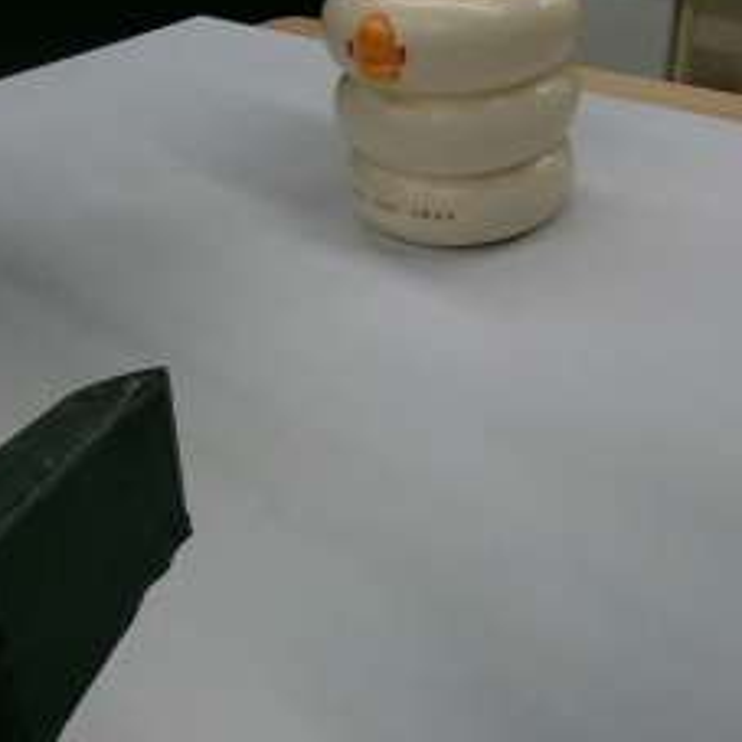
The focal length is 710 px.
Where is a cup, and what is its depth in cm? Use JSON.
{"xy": [455, 96], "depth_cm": 26.0}
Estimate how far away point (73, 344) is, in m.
0.27
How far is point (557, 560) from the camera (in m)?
0.18
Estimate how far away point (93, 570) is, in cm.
7.0
